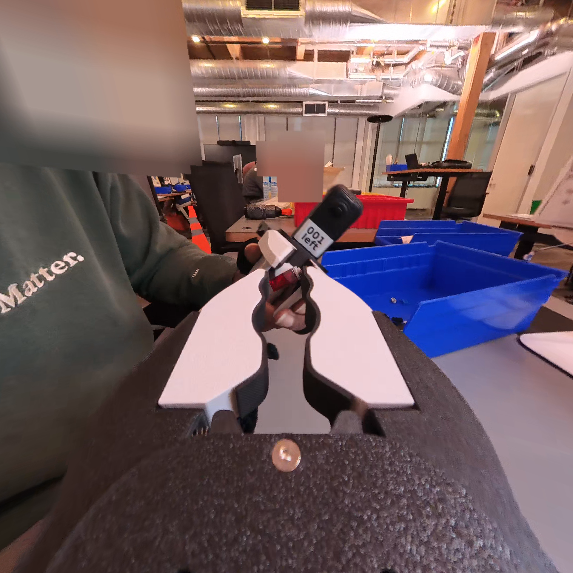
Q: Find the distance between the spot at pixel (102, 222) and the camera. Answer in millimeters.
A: 285
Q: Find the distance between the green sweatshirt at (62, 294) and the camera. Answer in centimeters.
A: 21.3
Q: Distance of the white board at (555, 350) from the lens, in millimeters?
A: 335
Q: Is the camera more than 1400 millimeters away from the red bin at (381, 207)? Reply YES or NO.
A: NO
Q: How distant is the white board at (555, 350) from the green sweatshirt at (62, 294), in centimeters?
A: 59.1
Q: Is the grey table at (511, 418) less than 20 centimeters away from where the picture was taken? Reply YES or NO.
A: NO
